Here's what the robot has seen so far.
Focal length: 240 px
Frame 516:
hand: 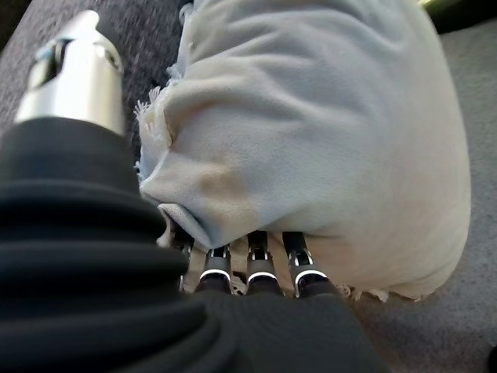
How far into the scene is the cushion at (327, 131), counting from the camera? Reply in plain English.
About 14.3 cm.

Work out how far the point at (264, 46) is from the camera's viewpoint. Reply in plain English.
Depth: 14.3 cm.

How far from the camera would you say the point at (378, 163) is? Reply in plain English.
Roughly 15.6 cm from the viewpoint.

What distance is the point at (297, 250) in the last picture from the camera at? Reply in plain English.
I'd estimate 13.8 cm.

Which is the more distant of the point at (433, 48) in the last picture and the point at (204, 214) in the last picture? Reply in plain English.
My answer is the point at (433, 48) in the last picture.

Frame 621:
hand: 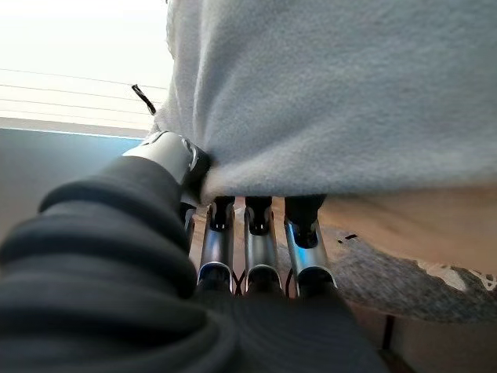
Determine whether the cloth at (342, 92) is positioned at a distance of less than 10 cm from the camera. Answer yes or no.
Yes

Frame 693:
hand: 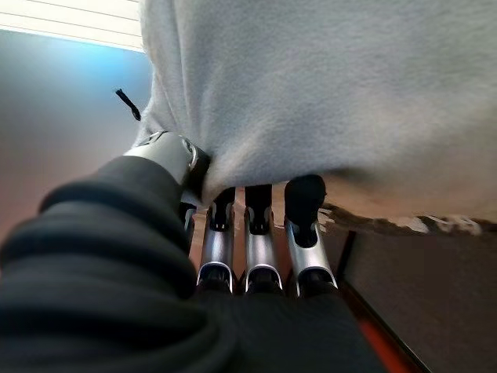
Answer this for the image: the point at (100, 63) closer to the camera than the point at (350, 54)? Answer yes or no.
No

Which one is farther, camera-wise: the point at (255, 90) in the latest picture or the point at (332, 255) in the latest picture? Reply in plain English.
Farther: the point at (332, 255) in the latest picture

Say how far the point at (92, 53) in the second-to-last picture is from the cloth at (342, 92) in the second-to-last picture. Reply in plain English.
It comes to 146.4 cm.

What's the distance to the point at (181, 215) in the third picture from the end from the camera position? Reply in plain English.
The point at (181, 215) in the third picture from the end sits about 13.0 cm away.

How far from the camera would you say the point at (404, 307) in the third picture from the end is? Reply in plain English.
Approximately 38.6 cm.

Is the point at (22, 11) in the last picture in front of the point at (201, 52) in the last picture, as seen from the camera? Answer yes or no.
No

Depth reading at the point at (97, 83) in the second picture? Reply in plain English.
The point at (97, 83) in the second picture sits about 117.2 cm away.

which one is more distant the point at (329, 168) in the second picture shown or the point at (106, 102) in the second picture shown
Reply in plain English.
The point at (106, 102) in the second picture shown is farther.

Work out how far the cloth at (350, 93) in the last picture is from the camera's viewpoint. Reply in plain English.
I'd say 9.5 cm.

